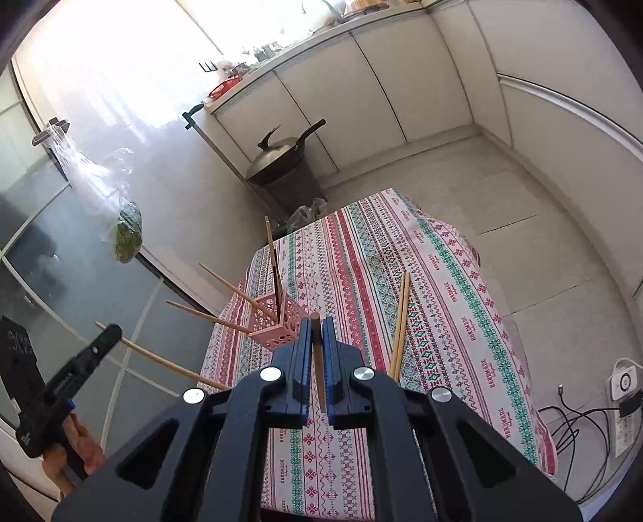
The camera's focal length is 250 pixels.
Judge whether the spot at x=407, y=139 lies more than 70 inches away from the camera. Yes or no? no
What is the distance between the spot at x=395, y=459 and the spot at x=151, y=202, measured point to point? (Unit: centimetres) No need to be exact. approximately 88 centimetres
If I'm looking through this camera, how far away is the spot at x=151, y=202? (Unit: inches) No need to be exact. approximately 26 inches
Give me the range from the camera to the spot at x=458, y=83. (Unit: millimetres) approximately 811 millimetres
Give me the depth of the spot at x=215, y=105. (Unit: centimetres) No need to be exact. approximately 102 centimetres
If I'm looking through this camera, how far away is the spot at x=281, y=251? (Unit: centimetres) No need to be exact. approximately 67 centimetres
